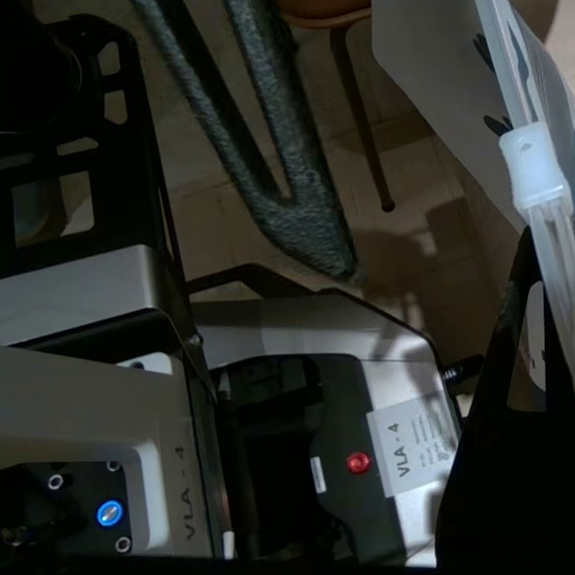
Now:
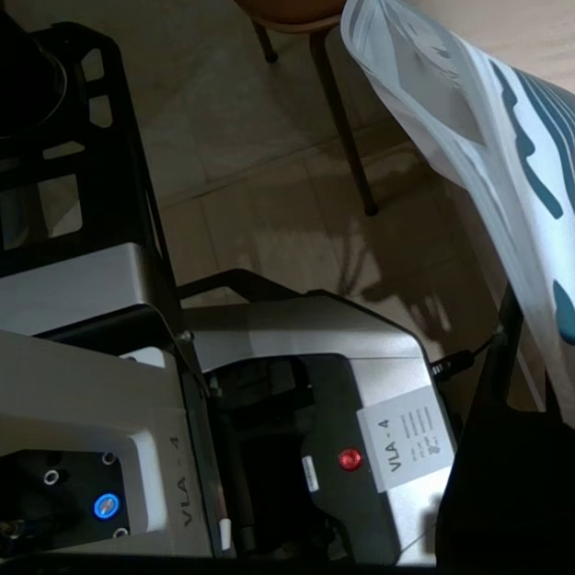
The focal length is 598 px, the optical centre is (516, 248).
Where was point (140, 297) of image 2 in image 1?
[149, 301]
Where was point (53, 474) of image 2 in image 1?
[58, 478]
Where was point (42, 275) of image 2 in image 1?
[52, 274]
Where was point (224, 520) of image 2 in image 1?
[228, 532]
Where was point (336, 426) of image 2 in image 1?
[345, 427]
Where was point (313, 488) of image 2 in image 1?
[320, 490]
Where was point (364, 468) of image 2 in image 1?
[372, 472]
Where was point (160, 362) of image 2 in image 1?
[167, 368]
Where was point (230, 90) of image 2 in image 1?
[250, 80]
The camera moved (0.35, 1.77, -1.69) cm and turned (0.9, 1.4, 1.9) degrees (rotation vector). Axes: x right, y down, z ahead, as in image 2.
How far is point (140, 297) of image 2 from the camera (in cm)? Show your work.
In image 1: (149, 301)
Lens distortion: small
Without the rotation = (149, 301) rotated by (-0.9, -1.4, -1.9) degrees = (130, 324)
Parallax in y = 324 - 297 = 27 px
Pixels from centre = 324 - 248 = 76 px
Depth = (focal length × move down - pixels from centre × move ahead) / parallax = (598 × 1.77 - 76 × (-1.69)) / 27 = (1058.46 - (-128.44)) / 27 = 1186.9 / 27 = 44.0 cm
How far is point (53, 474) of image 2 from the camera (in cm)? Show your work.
In image 1: (58, 478)
Lens distortion: too large to triangulate
Estimated depth ≈ 42.2 cm
